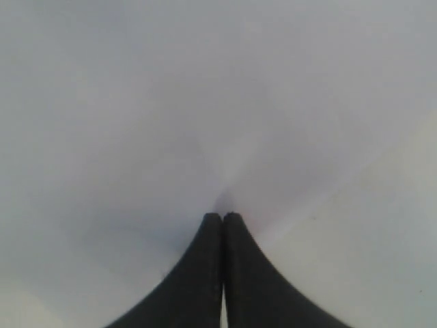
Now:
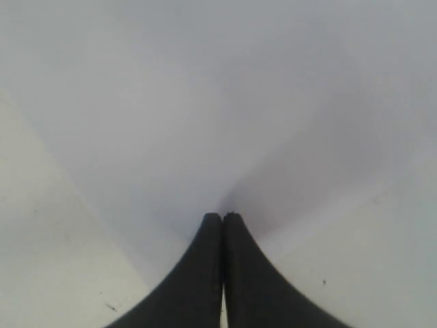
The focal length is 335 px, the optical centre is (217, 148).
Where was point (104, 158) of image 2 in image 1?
[14, 206]
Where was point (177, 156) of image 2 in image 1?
[100, 194]
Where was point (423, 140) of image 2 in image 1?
[353, 153]
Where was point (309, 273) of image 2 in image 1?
hidden
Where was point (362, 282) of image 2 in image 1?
hidden
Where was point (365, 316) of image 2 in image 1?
out of view
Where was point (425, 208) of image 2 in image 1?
[360, 219]
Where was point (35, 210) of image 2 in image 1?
out of view
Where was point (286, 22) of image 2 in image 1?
[207, 45]
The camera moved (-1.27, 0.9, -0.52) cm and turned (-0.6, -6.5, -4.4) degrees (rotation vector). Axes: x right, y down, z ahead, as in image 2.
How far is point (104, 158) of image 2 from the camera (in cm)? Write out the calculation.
Match in image 1: (14, 206)
Lens distortion: small
Corrected for the turn = (14, 206) rotated by (0.6, 6.5, 4.4) degrees = (60, 186)
Shift in x = 60 - 104 = -44 px
Pixels from centre = 60 - 217 = -157 px
Depth = (focal length × move right - pixels from centre × move ahead) / shift = (335 × (-1.27) - (-157) × (-0.52)) / (-44) = (-425.45 - 81.64) / (-44) = -507.09 / (-44) = 11.5 cm
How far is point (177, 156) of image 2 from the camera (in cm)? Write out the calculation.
Match in image 1: (100, 194)
Lens distortion: small
Corrected for the turn = (100, 194) rotated by (0.6, 6.5, 4.4) degrees = (138, 182)
Shift in x = 138 - 177 = -39 px
Pixels from centre = 138 - 217 = -79 px
Depth = (focal length × move right - pixels from centre × move ahead) / shift = (335 × (-1.27) - (-79) × (-0.52)) / (-39) = (-425.45 - 41.08) / (-39) = -466.53 / (-39) = 12.0 cm
